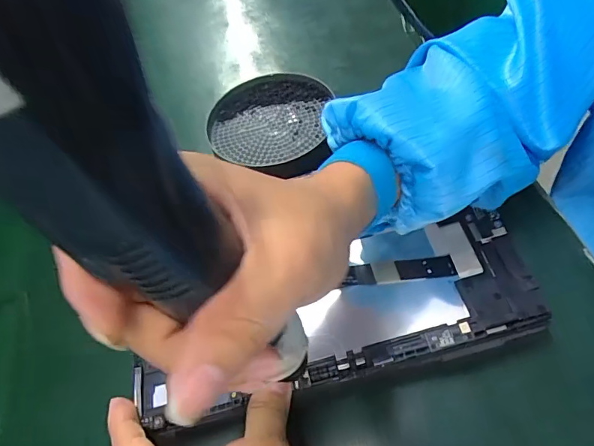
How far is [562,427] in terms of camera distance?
22.6cm

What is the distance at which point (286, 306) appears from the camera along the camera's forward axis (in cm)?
13.6

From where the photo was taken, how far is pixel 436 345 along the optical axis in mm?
236

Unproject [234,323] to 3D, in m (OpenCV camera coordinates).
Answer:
(-0.018, 0.029, 0.127)

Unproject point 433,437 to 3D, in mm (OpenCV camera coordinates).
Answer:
(75, 117, 234)

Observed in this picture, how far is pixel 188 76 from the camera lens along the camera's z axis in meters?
0.476

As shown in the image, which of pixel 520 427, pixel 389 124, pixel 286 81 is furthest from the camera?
pixel 286 81

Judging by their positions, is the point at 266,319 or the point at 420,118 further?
the point at 420,118

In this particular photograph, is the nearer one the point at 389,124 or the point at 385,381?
the point at 389,124

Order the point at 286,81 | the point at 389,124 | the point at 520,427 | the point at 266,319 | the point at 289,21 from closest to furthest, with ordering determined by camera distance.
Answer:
1. the point at 266,319
2. the point at 389,124
3. the point at 520,427
4. the point at 286,81
5. the point at 289,21

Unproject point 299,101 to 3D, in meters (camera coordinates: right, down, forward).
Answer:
(0.003, -0.107, 0.387)

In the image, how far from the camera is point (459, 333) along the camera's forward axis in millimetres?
236

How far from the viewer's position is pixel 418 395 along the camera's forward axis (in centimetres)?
24.6

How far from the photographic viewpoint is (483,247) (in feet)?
0.857

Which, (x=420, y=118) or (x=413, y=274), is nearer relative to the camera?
(x=420, y=118)

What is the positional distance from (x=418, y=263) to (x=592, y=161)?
14.1 cm

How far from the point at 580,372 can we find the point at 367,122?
0.187 meters

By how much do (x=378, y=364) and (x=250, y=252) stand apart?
136mm

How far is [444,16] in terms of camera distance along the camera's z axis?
2.560ft

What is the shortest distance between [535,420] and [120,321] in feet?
0.730

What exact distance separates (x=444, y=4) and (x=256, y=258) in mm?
794

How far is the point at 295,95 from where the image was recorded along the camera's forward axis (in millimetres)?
390

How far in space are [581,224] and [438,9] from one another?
0.591 m
